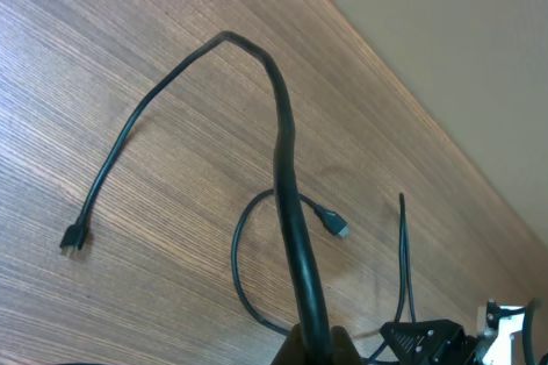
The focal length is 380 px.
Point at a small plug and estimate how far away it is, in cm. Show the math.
Location: (74, 236)
Edge pixels: (67, 254), (80, 223)
Size in the image = √((80 - 67)² + (254 - 223)²) = 34 px
Physical size ≈ 2.8 cm
Distance from the camera = focal length · physical size / size in the image = 380 · 2.8 / 34 = 31.3 cm
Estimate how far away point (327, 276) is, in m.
0.464
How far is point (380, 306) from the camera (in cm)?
51.2
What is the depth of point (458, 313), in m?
0.610
